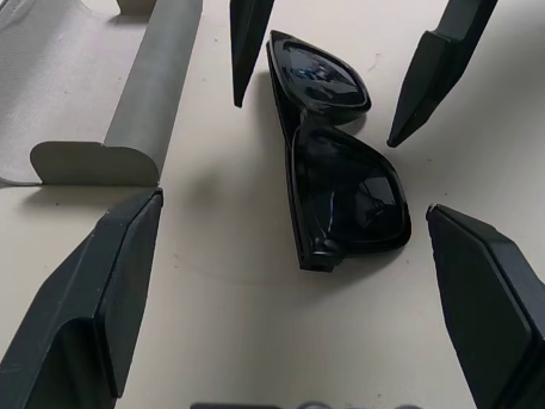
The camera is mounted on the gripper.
[request] What's the camera depth reading for the point at (183,51)?
[reply] 10.1 inches
[request] Need depth of the point at (385,62) from the camera.
[reply] 11.0 inches
[request] Give the depth of the point at (288,163) relative to the camera.
[reply] 8.4 inches
[request] Depth reading at the point at (159,7)?
[reply] 10.4 inches
[request] From the viewpoint of this shot, is the point at (98,4) under 6 inches away? Answer yes or no.
[reply] No
